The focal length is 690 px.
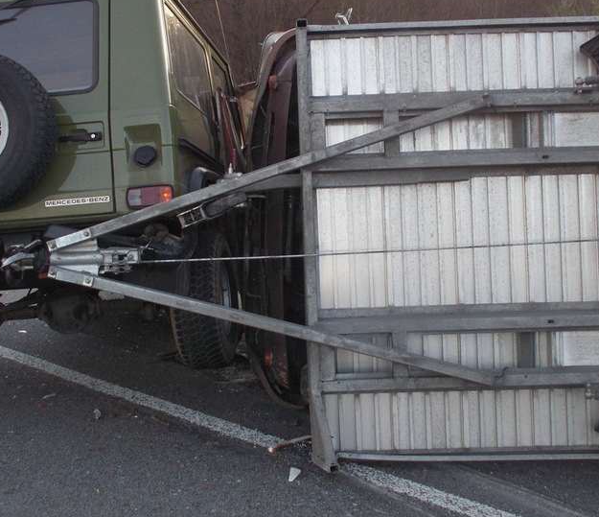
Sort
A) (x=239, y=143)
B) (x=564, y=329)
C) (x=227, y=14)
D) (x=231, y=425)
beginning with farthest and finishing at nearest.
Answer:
(x=227, y=14) > (x=239, y=143) > (x=231, y=425) > (x=564, y=329)

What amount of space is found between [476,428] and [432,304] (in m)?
0.68

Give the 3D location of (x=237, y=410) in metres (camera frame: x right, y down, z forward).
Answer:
(-0.38, 0.96, 4.54)

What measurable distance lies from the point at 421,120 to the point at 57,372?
3390 millimetres

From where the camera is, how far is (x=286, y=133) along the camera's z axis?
4.39 m

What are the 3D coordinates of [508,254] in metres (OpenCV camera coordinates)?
(1.09, -0.02, 3.52)

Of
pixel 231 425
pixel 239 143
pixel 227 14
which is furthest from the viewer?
pixel 227 14

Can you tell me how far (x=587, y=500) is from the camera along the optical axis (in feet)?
10.4

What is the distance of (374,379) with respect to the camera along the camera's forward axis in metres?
3.61

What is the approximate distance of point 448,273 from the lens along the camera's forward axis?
3574mm

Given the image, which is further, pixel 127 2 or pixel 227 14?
pixel 227 14

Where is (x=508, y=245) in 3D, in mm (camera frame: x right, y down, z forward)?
(1089, -70, 3519)

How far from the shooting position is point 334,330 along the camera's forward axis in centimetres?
359

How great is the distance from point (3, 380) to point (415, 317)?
320 centimetres

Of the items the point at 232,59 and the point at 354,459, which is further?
the point at 232,59

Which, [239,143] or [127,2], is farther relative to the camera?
[239,143]

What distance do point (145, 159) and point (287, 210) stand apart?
2.95ft

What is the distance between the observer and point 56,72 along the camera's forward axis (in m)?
4.02

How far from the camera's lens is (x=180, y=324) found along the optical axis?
4121mm

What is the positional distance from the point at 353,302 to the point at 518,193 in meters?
1.03

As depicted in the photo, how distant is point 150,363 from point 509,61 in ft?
11.5

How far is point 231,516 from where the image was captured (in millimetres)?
3222

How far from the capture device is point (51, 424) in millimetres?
4402
